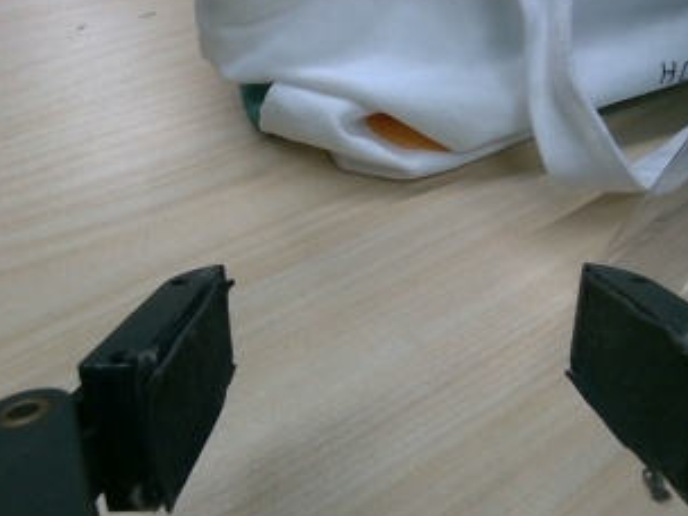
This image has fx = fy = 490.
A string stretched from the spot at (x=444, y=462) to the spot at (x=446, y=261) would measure 2.7 inches.
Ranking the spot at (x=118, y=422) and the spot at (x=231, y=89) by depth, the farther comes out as the spot at (x=231, y=89).
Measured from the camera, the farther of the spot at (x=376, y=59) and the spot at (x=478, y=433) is the spot at (x=376, y=59).
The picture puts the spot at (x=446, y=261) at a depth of 6.8 inches.
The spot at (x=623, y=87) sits 7.6 inches from the camera.
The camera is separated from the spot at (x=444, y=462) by 5.2 inches.
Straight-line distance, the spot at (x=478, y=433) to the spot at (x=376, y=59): 5.3 inches.
